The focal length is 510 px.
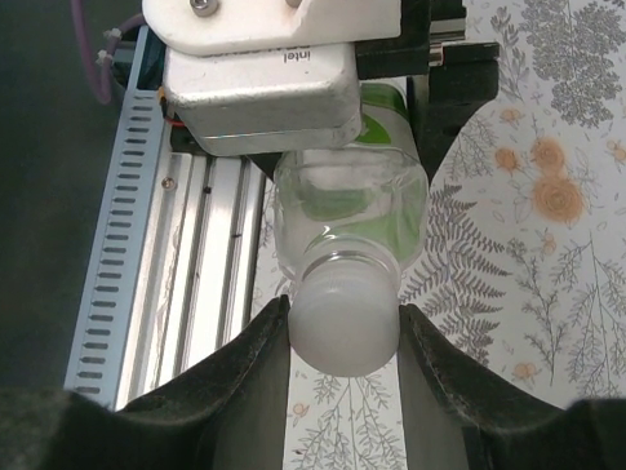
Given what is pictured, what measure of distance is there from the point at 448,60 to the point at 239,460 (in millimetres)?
129

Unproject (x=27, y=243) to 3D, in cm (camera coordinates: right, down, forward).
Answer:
(-23.3, 0.7, 43.2)

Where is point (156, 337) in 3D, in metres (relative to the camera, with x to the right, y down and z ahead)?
(-0.121, 0.080, 0.404)

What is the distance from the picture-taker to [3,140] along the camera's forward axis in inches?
18.20

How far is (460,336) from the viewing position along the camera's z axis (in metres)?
0.395

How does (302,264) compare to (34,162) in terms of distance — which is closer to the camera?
(302,264)

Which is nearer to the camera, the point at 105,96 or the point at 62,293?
the point at 62,293

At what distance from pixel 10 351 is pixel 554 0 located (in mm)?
582

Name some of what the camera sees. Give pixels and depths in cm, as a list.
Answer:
- white cap [341, 318]: 13.4 cm

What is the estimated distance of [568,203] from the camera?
427 millimetres

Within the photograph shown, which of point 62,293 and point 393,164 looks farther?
point 62,293

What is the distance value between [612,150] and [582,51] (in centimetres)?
10.8

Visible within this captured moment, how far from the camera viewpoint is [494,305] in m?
0.402

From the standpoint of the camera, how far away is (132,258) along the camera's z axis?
42.4cm

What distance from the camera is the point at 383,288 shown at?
0.137 metres

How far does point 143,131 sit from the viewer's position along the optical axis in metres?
0.461

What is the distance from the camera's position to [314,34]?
0.103m

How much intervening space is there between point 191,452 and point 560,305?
408mm
